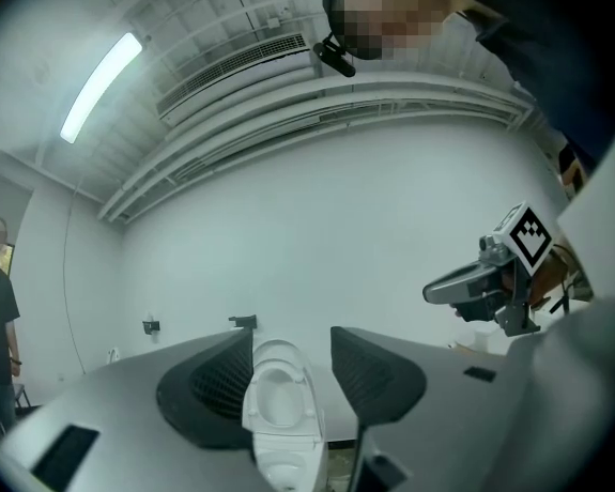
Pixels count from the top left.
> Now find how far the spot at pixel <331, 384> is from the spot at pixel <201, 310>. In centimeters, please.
112.8 centimeters
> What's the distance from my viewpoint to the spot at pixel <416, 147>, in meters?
1.284 meters
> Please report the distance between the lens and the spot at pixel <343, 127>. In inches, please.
54.3 inches
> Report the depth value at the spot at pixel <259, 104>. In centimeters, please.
101.2 centimeters
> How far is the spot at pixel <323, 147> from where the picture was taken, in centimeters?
143.3 centimeters
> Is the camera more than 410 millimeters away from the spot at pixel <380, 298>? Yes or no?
yes
